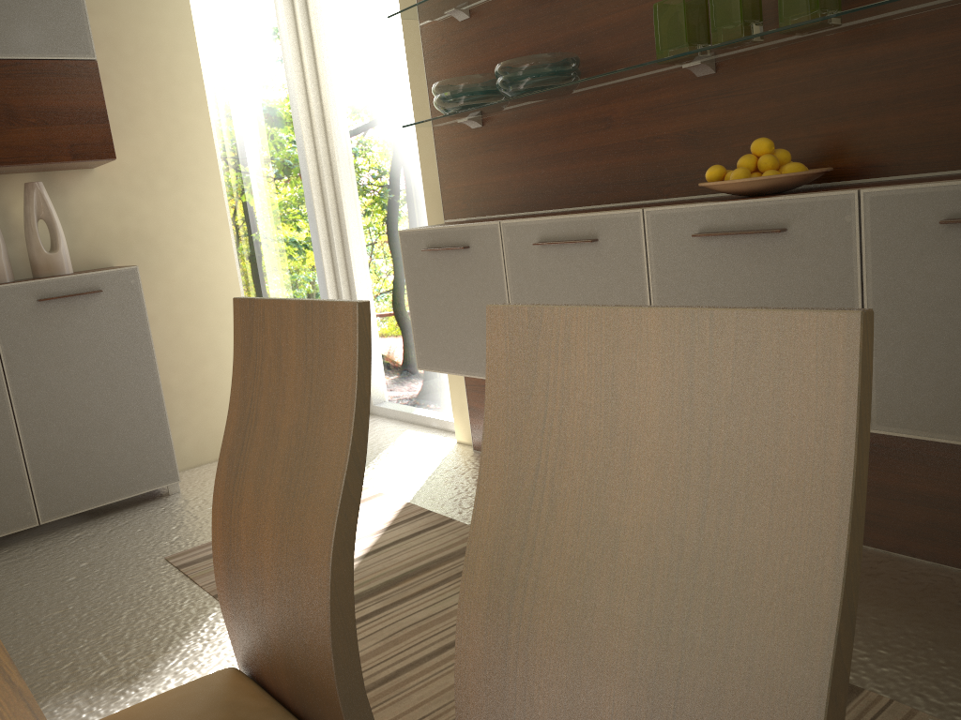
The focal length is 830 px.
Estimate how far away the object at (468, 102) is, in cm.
305.6
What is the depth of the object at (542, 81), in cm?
279.2
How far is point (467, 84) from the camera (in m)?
3.01
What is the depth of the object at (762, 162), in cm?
220.7
